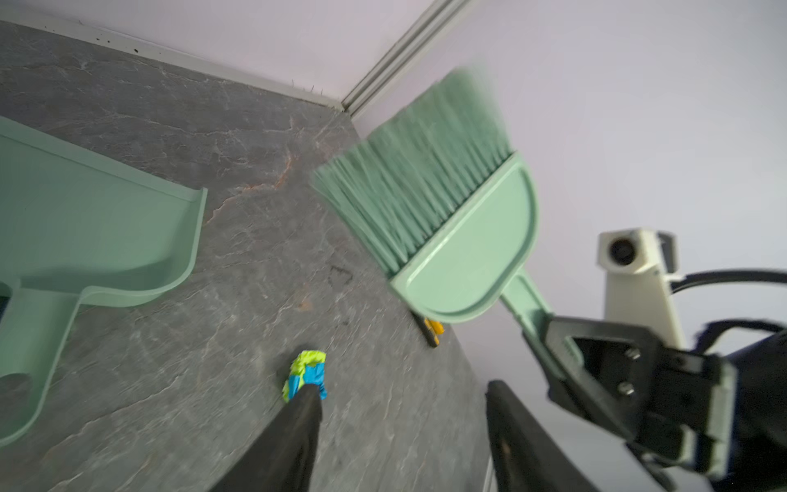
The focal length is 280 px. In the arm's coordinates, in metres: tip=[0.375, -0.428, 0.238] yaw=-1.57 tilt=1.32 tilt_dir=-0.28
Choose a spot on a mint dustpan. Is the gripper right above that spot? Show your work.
Mint dustpan: pixel (99, 226)
Spot straight below the gripper: (172, 461)
Offset right in the picture ≈ -0.117 m
Offset up in the picture ≈ 0.132 m
Picture right, in the arm's axes = (cos(yaw), sin(yaw)) = (cos(-1.57), sin(-1.57)) = (0.001, -1.000)
Picture up, in the arm's axes = (-sin(yaw), cos(yaw)) = (1.000, 0.001)
Move = offset right × picture right + offset up × picture up = -0.117 × (0.001, -1.000) + 0.132 × (1.000, 0.001) = (0.132, 0.117) m
Goal = tip + move = (0.375, -0.428) + (0.132, 0.117) = (0.507, -0.311) m
Distance to move = √(0.132² + 0.117²) = 0.176 m
Lined up (within 0.02 m)? 0.176 ≥ 0.02, so no
